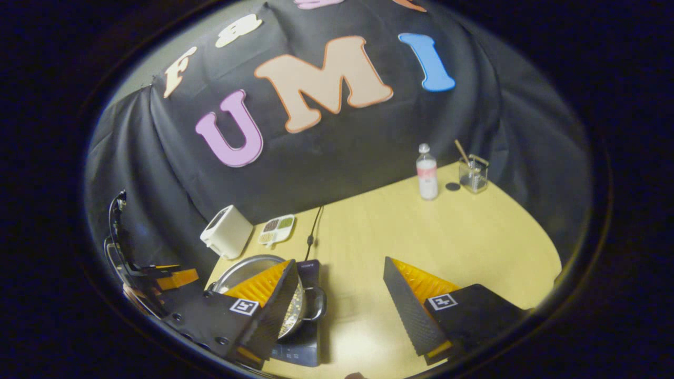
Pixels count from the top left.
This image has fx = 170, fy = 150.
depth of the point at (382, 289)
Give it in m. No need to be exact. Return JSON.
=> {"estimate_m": 0.31}
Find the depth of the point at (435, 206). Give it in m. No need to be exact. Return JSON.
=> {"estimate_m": 0.47}
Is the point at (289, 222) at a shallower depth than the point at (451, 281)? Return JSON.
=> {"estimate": false}
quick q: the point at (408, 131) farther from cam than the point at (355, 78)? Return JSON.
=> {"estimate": true}
